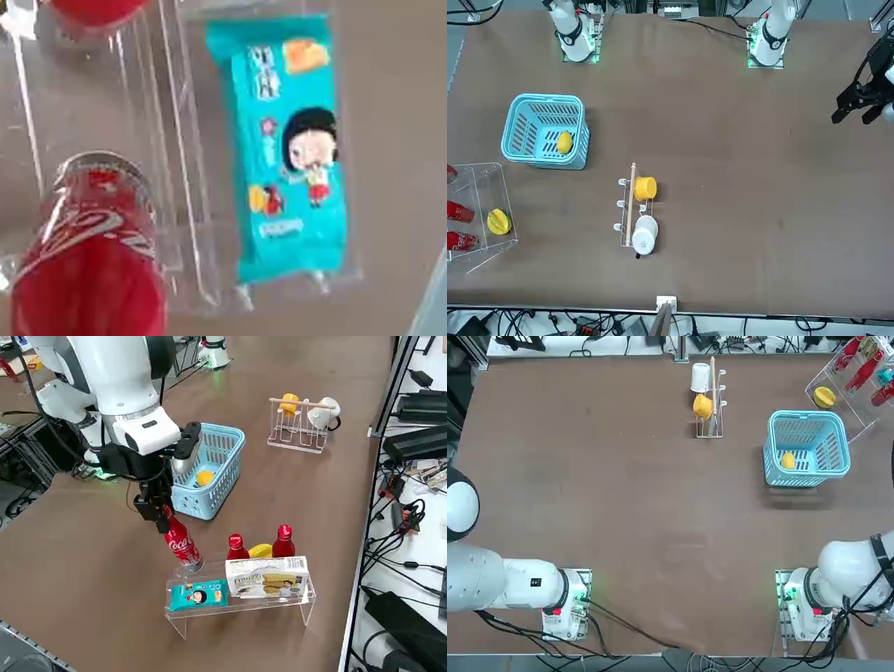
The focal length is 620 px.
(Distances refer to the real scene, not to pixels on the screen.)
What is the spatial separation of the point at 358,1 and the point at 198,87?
14.1 cm

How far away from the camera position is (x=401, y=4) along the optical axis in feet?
1.67

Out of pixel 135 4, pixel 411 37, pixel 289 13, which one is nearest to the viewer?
pixel 135 4

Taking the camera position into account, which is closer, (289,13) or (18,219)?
(289,13)

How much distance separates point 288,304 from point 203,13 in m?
0.29

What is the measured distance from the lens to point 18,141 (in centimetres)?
42.6

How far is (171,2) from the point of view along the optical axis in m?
0.45

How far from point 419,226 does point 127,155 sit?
0.814ft

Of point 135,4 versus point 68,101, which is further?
point 68,101

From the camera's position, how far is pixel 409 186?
525 mm

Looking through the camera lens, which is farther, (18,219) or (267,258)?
(18,219)

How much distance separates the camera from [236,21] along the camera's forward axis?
0.29 m

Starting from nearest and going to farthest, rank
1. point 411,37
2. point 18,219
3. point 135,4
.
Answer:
point 135,4
point 18,219
point 411,37

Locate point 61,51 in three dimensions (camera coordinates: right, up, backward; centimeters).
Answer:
(-11.5, 8.3, -43.0)

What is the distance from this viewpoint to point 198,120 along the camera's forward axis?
1.527ft

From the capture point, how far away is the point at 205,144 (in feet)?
1.54

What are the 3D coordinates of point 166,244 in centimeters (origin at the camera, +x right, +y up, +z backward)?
(-4.4, -5.7, -46.5)

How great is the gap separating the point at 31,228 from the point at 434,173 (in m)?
0.33

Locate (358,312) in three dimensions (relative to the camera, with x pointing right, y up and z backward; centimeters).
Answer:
(10.8, -11.8, -52.3)

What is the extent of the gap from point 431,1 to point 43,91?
0.31m

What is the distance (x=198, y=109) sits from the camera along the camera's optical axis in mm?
464

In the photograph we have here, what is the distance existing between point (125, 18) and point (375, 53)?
0.29 metres

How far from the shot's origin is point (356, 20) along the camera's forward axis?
49.8cm
